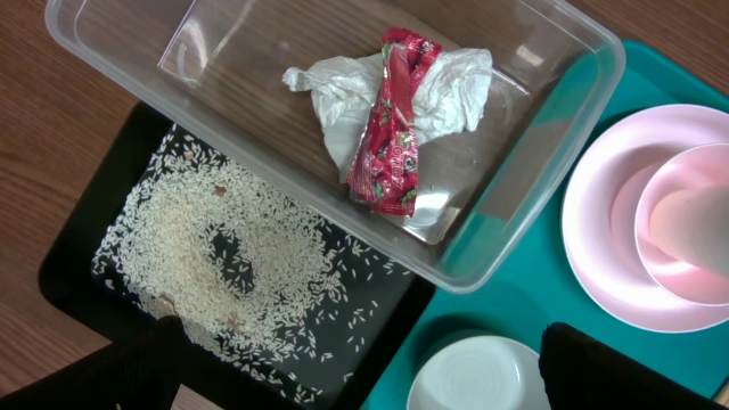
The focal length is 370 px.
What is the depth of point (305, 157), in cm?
32.0
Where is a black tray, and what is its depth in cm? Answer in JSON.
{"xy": [89, 303], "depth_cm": 31.4}
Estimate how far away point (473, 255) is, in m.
0.250
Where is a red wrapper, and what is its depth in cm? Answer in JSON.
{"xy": [383, 171], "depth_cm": 26.8}
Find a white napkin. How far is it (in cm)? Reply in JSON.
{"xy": [343, 80], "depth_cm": 26.1}
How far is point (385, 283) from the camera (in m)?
0.323
